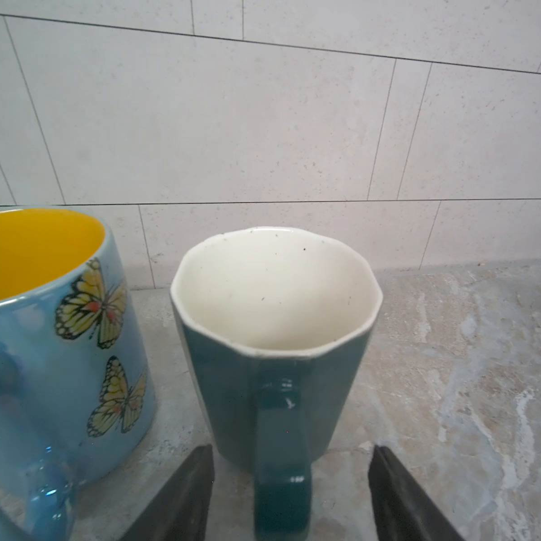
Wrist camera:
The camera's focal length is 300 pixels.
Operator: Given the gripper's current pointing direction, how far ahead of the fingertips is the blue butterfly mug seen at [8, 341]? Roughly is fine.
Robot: The blue butterfly mug seen at [8, 341] is 2 cm ahead.
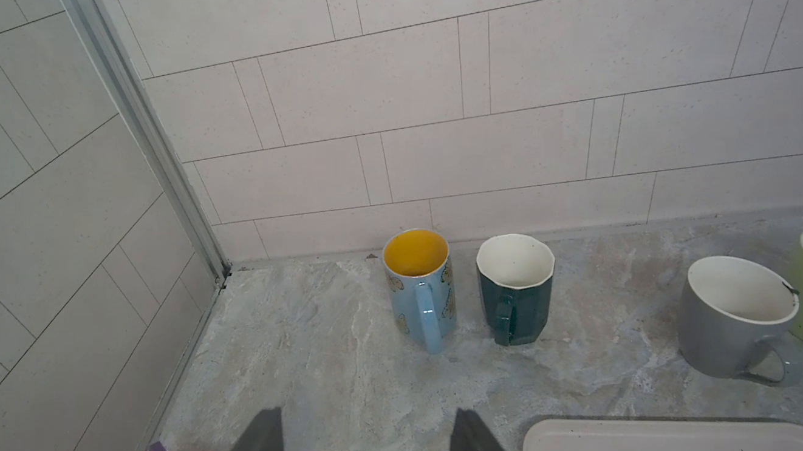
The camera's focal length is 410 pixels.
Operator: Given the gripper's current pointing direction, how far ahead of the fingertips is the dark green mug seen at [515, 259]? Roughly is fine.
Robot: The dark green mug seen at [515, 259] is 35 cm ahead.
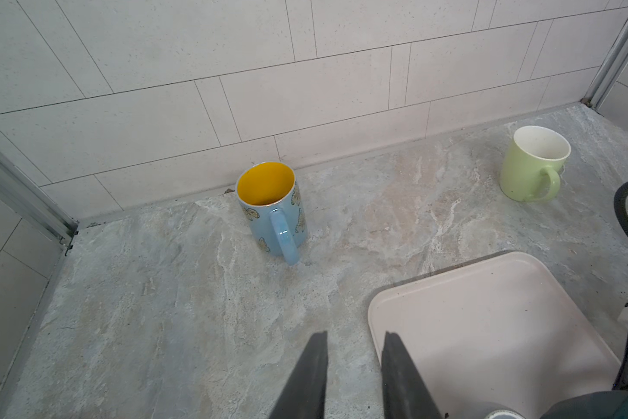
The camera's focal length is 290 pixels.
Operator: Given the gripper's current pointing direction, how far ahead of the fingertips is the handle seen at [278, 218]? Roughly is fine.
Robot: The handle seen at [278, 218] is 25 cm ahead.
